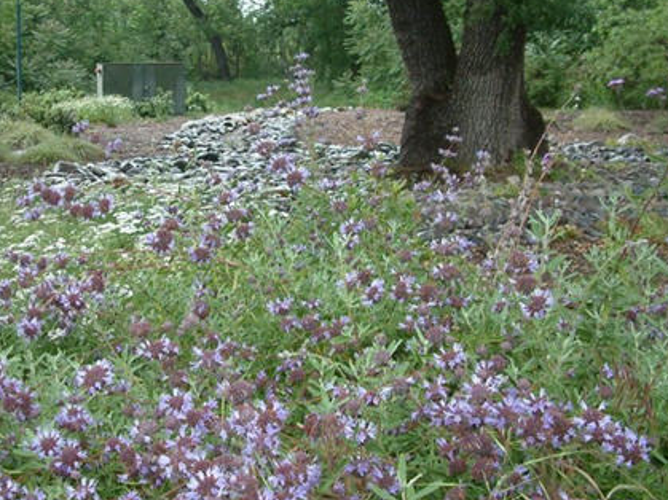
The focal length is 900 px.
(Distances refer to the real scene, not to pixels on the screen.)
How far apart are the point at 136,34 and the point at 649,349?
1555 inches

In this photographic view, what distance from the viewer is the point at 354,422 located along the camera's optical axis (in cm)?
162

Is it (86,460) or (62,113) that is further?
(62,113)

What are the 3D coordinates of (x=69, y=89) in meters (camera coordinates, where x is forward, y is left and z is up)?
(22.60, 6.78, 4.11)

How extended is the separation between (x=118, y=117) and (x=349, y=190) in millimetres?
13895

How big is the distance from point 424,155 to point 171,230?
5.61 meters

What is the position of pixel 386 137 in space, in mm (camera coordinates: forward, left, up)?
(11824, -680, 1469)

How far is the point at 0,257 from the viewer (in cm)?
381

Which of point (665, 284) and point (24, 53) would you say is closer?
point (665, 284)

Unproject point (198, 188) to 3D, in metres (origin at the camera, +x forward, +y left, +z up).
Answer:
(4.48, 0.68, 0.31)

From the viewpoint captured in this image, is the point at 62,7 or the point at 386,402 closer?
the point at 386,402

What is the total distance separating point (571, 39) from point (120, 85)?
10.2 metres

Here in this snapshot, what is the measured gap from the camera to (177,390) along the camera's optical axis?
1738mm

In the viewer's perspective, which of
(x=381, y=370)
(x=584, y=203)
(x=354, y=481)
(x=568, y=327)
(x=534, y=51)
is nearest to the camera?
(x=354, y=481)

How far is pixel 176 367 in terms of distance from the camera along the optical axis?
2221 millimetres

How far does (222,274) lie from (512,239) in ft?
3.37

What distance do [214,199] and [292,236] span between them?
114 cm

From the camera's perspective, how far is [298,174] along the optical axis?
2966 millimetres

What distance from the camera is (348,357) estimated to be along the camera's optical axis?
7.77 ft

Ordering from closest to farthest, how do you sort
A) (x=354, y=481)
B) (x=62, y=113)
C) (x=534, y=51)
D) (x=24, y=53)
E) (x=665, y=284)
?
(x=354, y=481) < (x=665, y=284) < (x=62, y=113) < (x=534, y=51) < (x=24, y=53)

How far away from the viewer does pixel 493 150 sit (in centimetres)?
782

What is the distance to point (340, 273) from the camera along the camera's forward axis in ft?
8.58

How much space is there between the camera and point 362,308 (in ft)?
8.12
